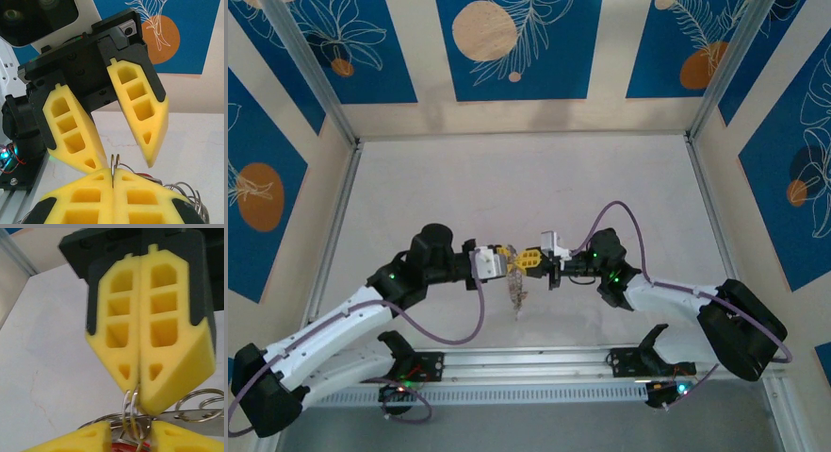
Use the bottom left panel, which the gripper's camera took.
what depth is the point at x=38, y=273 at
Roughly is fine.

I'd estimate 87 cm.

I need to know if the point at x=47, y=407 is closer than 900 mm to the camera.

Yes

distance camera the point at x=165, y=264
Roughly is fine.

9 cm.

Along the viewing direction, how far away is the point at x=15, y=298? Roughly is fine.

79 cm.

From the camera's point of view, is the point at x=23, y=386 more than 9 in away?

Yes

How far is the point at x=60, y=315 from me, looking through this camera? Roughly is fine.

58 cm or so.

